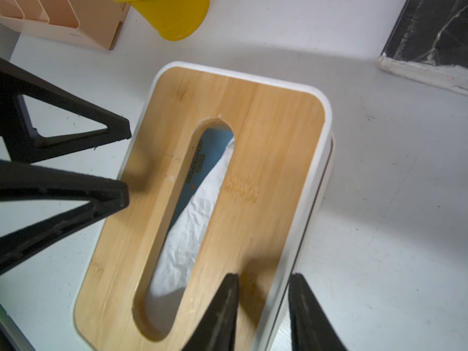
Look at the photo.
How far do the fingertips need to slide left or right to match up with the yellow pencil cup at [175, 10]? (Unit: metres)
0.107 left
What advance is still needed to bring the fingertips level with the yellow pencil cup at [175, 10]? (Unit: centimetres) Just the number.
23.7
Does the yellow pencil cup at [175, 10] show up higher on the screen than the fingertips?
yes
